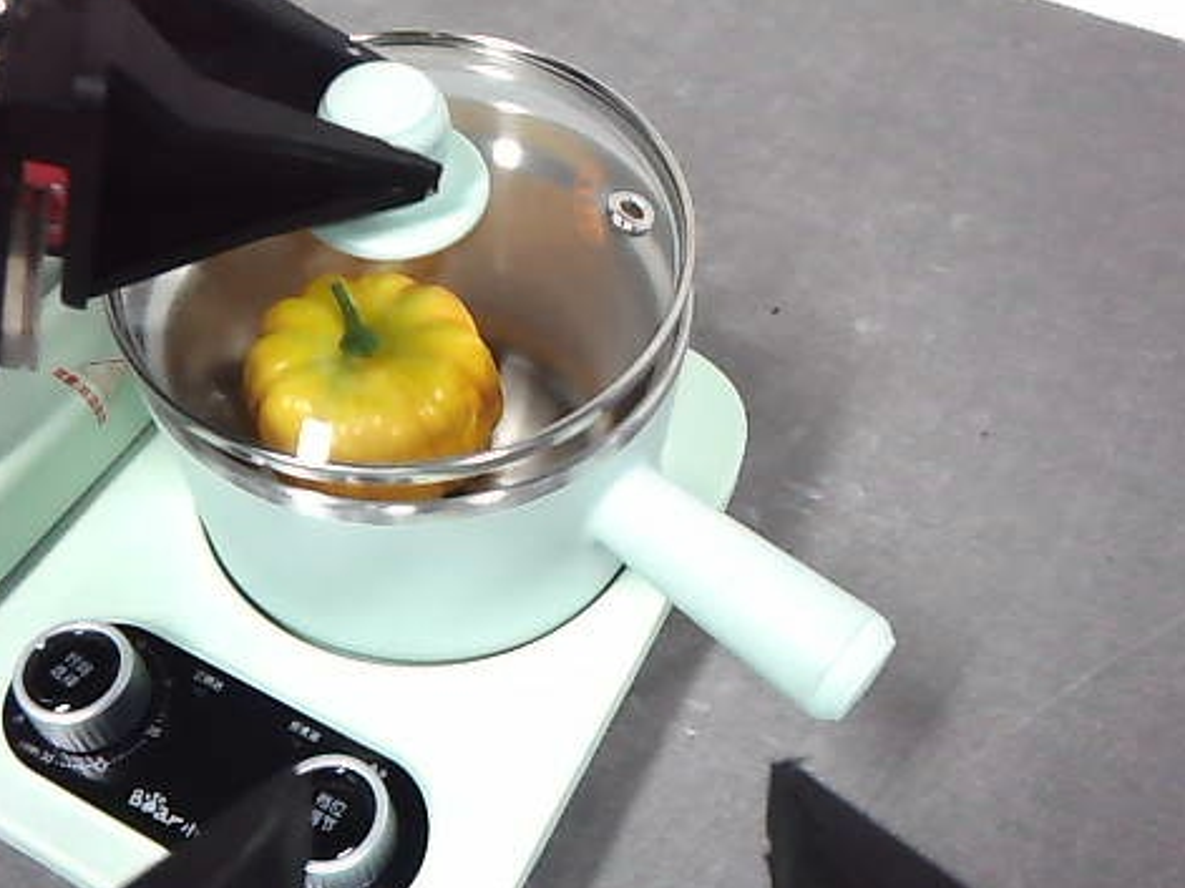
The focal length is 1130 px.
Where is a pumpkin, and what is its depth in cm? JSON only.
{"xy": [376, 373], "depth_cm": 34.6}
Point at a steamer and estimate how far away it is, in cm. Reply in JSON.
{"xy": [441, 574], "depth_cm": 30.2}
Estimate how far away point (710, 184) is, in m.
0.55
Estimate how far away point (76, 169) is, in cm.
22.2
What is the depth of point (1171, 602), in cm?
42.8
